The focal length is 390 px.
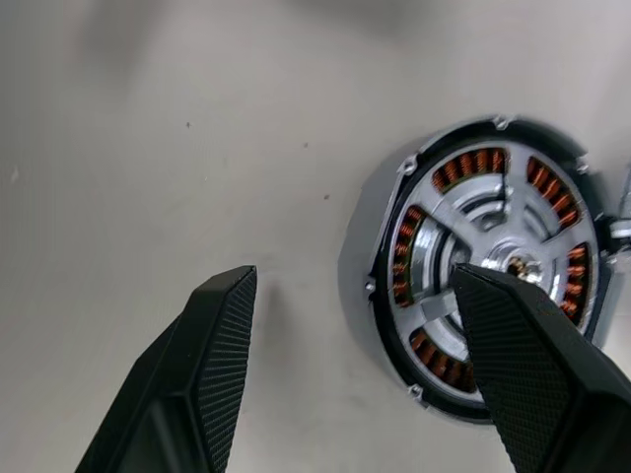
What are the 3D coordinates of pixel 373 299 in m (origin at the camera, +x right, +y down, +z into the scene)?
(0.019, 0.019, 0.121)

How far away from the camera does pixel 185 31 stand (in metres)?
0.117

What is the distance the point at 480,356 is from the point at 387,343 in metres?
0.036

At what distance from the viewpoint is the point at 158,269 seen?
0.115 meters

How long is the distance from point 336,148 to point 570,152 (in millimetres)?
75

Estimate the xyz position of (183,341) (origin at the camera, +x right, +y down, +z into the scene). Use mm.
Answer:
(-22, 18, 66)

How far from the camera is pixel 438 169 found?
11.8 cm

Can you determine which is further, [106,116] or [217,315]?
[106,116]

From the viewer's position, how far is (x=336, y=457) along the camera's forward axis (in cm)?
12.6

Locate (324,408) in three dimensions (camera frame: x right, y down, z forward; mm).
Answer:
(4, 56, 126)

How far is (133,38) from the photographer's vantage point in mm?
113

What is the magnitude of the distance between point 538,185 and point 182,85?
116 millimetres

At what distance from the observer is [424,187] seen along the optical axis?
0.382 ft

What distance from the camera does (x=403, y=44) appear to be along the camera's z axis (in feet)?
0.439

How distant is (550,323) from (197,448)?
0.062m

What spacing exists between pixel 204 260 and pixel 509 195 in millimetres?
97

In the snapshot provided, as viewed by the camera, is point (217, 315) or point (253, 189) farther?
point (253, 189)

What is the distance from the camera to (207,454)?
0.205ft

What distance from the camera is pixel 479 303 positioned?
0.287 feet
